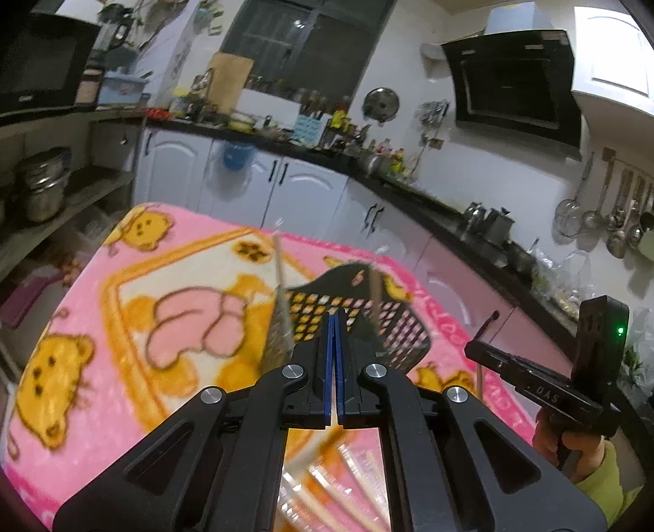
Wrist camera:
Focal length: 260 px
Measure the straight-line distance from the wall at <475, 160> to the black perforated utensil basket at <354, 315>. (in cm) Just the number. 142.8
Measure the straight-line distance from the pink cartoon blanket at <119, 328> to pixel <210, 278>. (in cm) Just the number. 18.9
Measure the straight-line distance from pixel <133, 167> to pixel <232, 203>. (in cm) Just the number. 65.6
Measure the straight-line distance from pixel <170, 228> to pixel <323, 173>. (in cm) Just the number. 108.1
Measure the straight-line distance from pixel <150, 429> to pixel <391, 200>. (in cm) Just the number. 106.6
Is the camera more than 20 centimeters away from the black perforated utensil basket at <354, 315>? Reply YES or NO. YES
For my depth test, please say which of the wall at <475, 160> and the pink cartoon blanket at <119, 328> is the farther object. wall
